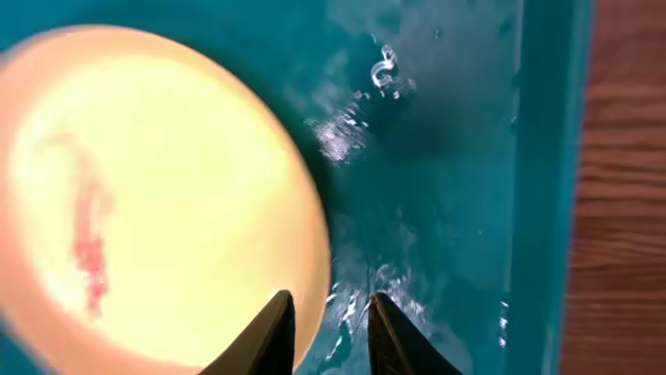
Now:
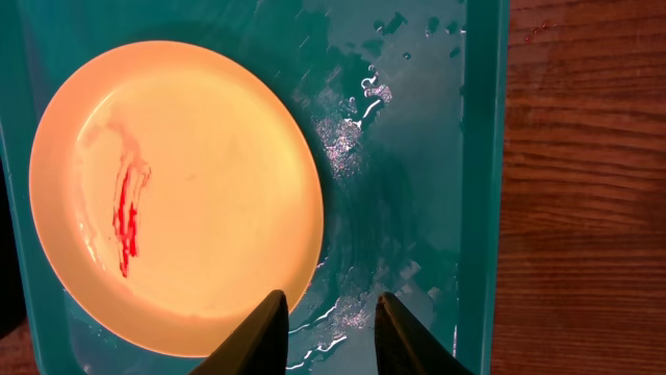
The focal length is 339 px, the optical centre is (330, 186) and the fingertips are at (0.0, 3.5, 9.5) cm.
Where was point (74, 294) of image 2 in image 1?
[35, 341]
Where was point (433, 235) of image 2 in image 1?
[472, 270]
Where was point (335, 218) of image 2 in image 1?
[344, 250]
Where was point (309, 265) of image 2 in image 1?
[317, 301]
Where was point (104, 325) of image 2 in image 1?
out of view
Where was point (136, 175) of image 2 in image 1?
[96, 199]
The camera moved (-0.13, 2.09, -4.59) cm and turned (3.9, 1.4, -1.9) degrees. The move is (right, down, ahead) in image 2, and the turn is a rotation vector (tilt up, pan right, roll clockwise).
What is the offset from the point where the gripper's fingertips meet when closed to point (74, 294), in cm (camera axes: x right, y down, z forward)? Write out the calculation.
Same point in image 1: (35, 341)
Lens distortion: small
Without the rotation = (35, 341) rotated by (-3.9, -1.4, 1.9) degrees = (4, 363)
Parallax in x = 4 - 74 = -70 px
Pixels from centre = 4 - 330 = -326 px
Depth = (focal length * move right - pixels from centre * move ahead) / parallax = (339 * (-0.13) - (-326) * (-4.59)) / (-70) = (-44.07 - 1496.34) / (-70) = -1540.41 / (-70) = 22.0 cm
Right of the camera: about -16.8 cm
Down from the camera: about 7.1 cm
Offset = (right, down, depth) - fingertips = (-16.8, 7.1, 22.0) - (0.0, 3.5, 9.5) = (-16.8, 3.6, 12.5) cm
If I closed now, would that point be between the fingertips? no
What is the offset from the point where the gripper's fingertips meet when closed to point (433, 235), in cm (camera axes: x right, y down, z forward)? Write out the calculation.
Same point in image 1: (472, 270)
Lens distortion: small
Without the rotation = (472, 270) rotated by (-3.9, -1.4, 1.9) degrees = (462, 299)
Parallax in y = 299 - 235 = 64 px
Pixels from centre = 299 - 186 = 113 px
Depth = (focal length * move down - pixels from centre * move ahead) / parallax = (339 * 2.09 - 113 * (-4.59)) / 64 = (708.51 - (-518.67)) / 64 = 1227.18 / 64 = 19.2 cm
Right of the camera = (x - centre x) * depth / focal length = (433 - 330) * 19.2 / 339 = 5.8 cm
Down from the camera = (y - centre y) * depth / focal length = (235 - 186) * 19.2 / 339 = 2.8 cm
Offset = (right, down, depth) - fingertips = (5.8, 2.8, 19.2) - (0.0, 3.5, 9.5) = (5.8, -0.7, 9.7) cm
If I closed now, would that point be between the fingertips? no
